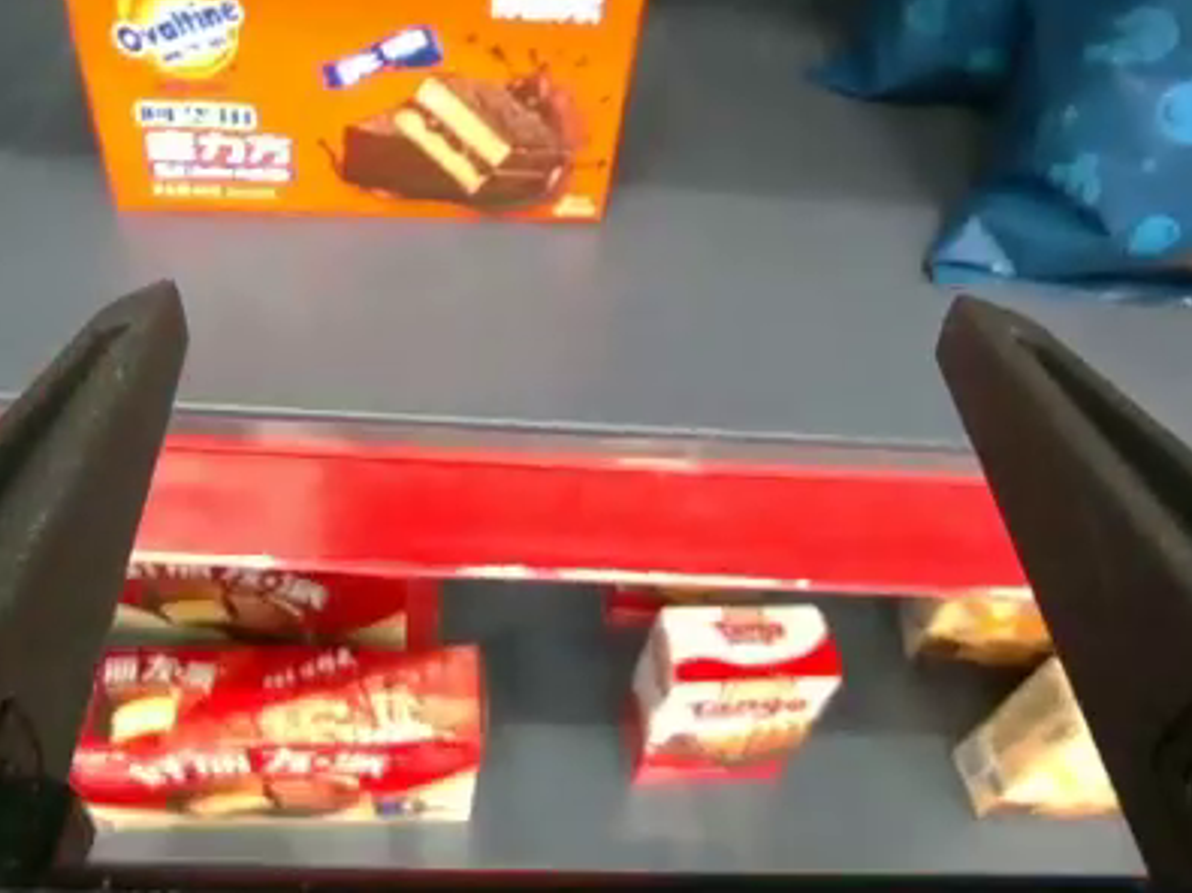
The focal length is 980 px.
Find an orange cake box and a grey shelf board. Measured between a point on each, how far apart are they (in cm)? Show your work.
Orange cake box: pixel (354, 58), depth ≈ 32.4 cm
Grey shelf board: pixel (728, 315), depth ≈ 34.2 cm
Difference in the image plane ≈ 15.3 cm
Depth difference = 34.2 - 32.4 = 1.8 cm
Distance = √(difference in the image plane² + depth difference²) = √(15.3² + 1.8²) = 15.4 cm
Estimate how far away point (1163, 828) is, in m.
0.081
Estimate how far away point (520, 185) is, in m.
0.360
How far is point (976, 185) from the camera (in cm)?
37.8
